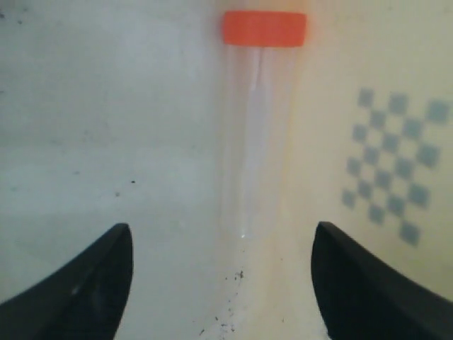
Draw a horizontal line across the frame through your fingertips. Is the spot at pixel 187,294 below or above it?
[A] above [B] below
B
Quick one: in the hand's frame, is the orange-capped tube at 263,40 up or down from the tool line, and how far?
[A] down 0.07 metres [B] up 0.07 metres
B
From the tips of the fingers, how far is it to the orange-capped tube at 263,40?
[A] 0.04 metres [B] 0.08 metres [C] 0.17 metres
B
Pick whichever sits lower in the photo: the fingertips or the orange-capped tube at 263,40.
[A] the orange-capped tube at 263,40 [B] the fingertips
B
